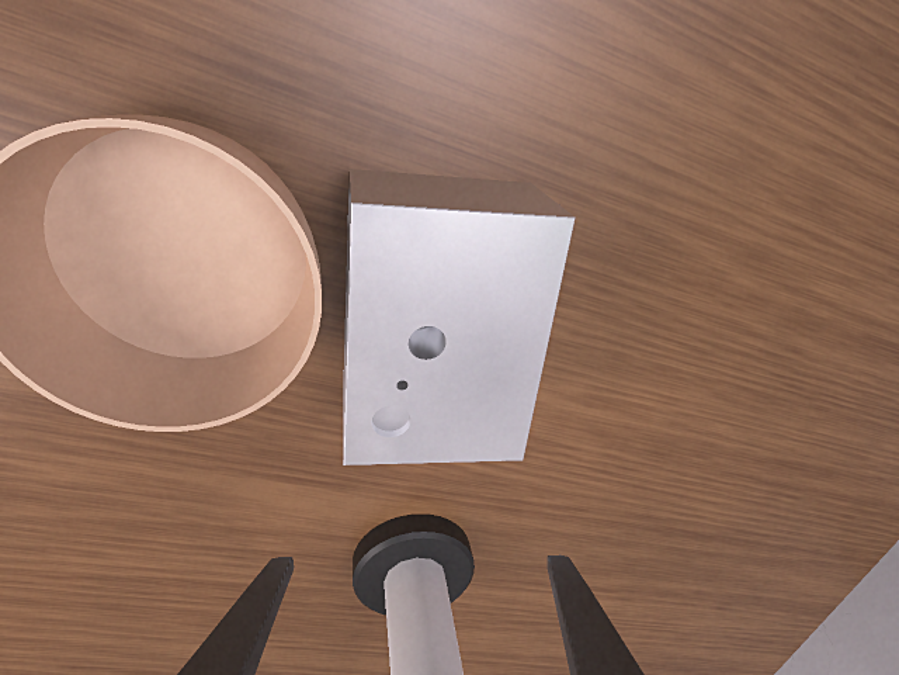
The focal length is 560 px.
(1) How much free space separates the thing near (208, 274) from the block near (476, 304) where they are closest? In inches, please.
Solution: 0.5
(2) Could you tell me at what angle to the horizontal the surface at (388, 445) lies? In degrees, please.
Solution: 0
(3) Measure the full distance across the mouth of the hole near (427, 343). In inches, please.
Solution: 0.7
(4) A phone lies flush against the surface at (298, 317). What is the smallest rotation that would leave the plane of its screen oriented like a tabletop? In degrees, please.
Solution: 80
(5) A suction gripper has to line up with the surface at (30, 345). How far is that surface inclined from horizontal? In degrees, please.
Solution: 86
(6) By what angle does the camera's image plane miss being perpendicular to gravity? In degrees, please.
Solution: 30
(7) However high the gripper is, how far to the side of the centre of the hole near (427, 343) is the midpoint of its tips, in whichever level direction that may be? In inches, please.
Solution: 0.8
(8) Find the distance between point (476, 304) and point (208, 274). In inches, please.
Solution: 5.7
